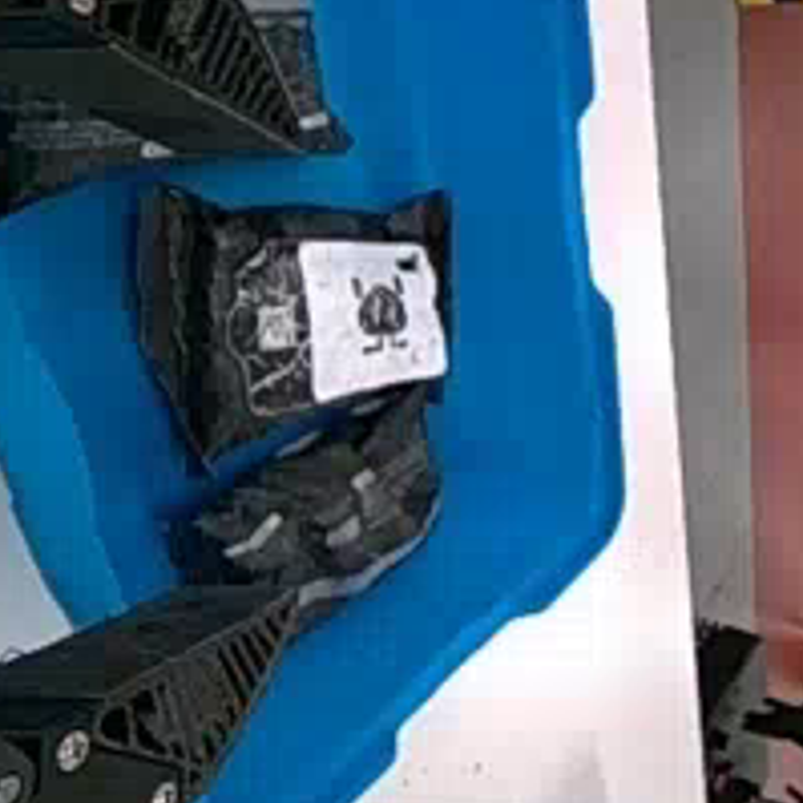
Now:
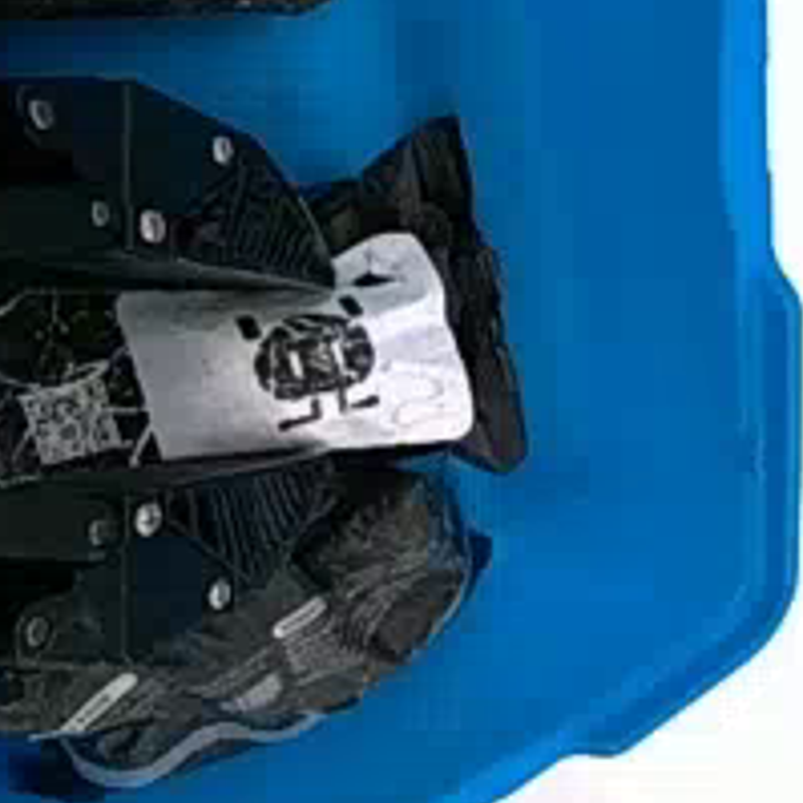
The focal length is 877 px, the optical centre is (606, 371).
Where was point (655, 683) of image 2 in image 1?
[555, 566]
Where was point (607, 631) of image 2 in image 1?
[515, 543]
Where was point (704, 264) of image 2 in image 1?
[554, 287]
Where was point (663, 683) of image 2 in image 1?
[559, 565]
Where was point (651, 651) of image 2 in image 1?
[547, 547]
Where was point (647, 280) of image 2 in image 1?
[516, 305]
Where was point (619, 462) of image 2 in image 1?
[498, 437]
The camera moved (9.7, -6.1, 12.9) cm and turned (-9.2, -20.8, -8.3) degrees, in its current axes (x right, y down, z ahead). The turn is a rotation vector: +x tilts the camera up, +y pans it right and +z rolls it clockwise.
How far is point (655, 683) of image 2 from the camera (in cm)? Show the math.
In image 1: (555, 566)
Lens distortion: small
Corrected for the turn = (555, 566) rotated by (9.2, 20.8, 8.3) degrees = (860, 440)
Disparity in y = 440 - 683 = -243 px
Pixels from centre = 440 - 371 = 69 px
Depth = (focal length · move down - pixels from centre · move ahead) / disparity = (877 · (-6.1) - 69 · 12.9) / (-243) = (-5349.7 - 890.1) / (-243) = -6239.8 / (-243) = 25.7 cm
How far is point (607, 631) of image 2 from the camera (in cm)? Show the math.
In image 1: (515, 543)
Lens distortion: small
Corrected for the turn = (515, 543) rotated by (9.2, 20.8, 8.3) degrees = (823, 410)
Disparity in y = 410 - 631 = -221 px
Pixels from centre = 410 - 371 = 39 px
Depth = (focal length · move down - pixels from centre · move ahead) / disparity = (877 · (-6.1) - 39 · 12.9) / (-221) = (-5349.7 - 503.1) / (-221) = -5852.8 / (-221) = 26.5 cm
